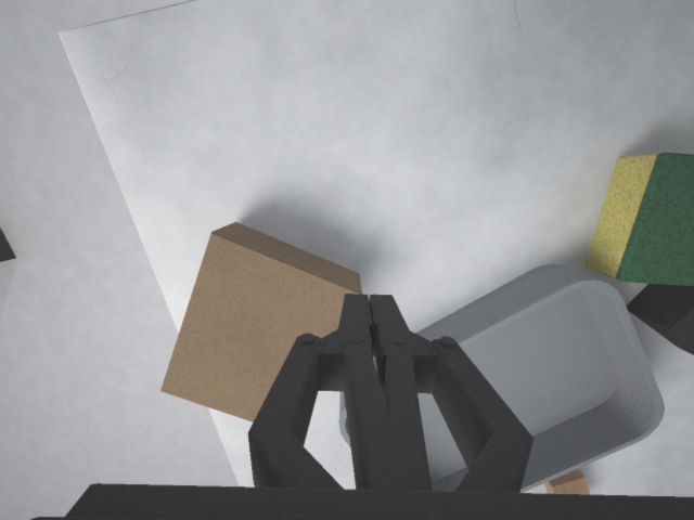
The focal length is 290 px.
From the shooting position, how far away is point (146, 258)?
113.8 cm

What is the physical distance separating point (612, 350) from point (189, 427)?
163.8 cm

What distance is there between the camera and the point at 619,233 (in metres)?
0.209

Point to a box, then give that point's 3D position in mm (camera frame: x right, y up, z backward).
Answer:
(251, 317), at (-66, -40, -200)

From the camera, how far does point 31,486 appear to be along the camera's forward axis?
145.4cm

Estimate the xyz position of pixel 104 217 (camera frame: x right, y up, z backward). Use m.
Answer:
(-0.912, 0.161, -1.093)

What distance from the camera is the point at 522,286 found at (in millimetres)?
228

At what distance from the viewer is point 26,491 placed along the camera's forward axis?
146.2 cm

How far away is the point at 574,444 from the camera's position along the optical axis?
25.9 centimetres

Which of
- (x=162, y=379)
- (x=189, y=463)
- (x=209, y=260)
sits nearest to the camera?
(x=209, y=260)

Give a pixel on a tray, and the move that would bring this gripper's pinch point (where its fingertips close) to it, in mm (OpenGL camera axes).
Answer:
(548,373), offset (173, -81, -135)

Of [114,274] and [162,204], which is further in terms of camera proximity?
[114,274]

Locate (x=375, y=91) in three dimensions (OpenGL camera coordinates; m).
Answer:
(0.020, 0.117, -0.202)

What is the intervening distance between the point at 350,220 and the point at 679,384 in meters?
0.345

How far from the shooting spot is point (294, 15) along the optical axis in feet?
0.622

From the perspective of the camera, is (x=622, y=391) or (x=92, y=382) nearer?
(x=622, y=391)

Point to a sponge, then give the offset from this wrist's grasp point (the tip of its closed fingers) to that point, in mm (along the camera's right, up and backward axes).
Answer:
(647,221), offset (192, 47, -66)

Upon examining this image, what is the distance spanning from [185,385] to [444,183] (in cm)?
24.4

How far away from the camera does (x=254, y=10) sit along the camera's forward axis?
0.189 meters

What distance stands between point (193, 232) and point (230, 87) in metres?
0.109
